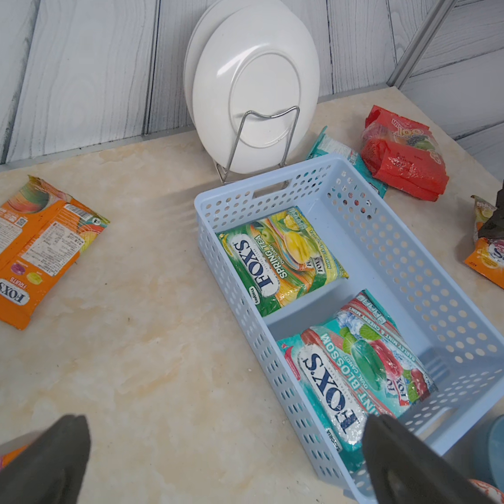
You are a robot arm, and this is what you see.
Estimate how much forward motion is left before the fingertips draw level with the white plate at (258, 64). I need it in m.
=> 0.366 metres.
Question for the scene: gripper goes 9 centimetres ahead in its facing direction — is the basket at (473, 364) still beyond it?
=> Yes.
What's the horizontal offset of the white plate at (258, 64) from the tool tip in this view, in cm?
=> Right 5.2 centimetres.
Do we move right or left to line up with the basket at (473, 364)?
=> Right.
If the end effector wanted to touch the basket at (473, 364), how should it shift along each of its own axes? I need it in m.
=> Right 0.316 metres, down 0.190 metres, forward 0.204 metres.
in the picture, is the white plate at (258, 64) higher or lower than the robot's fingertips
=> Higher.
